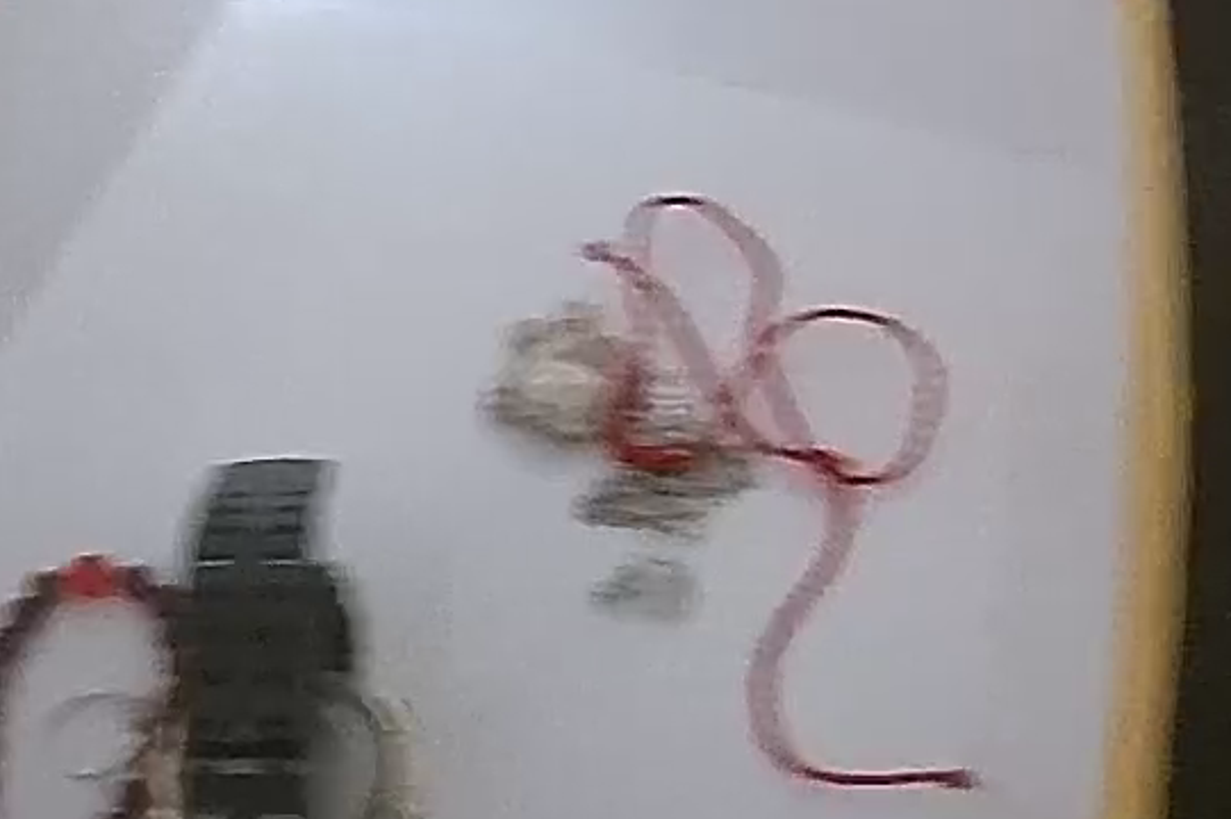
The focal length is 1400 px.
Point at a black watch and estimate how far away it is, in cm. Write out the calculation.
Position in the image: (258, 624)
Edges: (177, 692), (350, 691)
Span in the image = √((350 − 177)² + (692 − 691)²) = 173 px
Physical span ≈ 2.8 cm
Distance = focal length × physical span ÷ span in the image = 1400 × 2.8 ÷ 173 = 22.7 cm
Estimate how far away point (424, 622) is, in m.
0.289
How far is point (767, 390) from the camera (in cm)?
31.6
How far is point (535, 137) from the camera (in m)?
0.362
